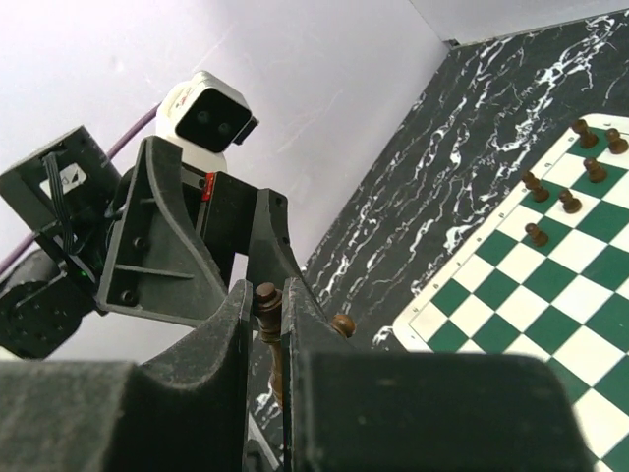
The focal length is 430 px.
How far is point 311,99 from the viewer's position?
2.432ft

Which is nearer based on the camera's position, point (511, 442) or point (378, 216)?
point (511, 442)

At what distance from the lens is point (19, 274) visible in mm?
301

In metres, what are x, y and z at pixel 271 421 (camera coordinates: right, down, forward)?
(-0.060, 0.258, 0.587)

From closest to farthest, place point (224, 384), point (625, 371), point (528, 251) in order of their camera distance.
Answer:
point (224, 384)
point (625, 371)
point (528, 251)

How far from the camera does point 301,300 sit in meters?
0.120

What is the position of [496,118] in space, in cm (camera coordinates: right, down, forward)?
(25.0, -16.2, 60.0)

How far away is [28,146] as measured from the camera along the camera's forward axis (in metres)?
0.564

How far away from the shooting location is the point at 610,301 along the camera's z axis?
1.208ft

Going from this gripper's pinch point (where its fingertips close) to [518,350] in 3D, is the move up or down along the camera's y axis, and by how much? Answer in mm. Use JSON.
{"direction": "down", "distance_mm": 86}

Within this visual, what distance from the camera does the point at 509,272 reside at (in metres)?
0.452

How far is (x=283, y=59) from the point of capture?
0.703 m

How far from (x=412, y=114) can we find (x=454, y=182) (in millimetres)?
223

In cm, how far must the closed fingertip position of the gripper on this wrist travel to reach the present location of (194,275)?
7.0

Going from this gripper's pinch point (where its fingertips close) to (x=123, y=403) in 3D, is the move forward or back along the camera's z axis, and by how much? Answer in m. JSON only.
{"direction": "back", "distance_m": 0.111}

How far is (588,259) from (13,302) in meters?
0.478

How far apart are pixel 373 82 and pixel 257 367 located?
54.5 centimetres

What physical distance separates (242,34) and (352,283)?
42.2cm

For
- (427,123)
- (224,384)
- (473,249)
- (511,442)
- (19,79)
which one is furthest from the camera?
(427,123)

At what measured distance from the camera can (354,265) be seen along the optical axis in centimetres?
64.8

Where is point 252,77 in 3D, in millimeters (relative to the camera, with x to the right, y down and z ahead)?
(-101, -256, 685)

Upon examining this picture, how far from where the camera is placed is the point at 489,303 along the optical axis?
449 mm

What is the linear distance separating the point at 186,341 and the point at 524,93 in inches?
24.59

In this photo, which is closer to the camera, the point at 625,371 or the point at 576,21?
the point at 625,371

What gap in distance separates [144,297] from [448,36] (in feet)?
2.602

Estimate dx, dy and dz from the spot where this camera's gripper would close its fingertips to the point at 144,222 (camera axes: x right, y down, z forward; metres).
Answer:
(-0.078, -0.026, 0.082)
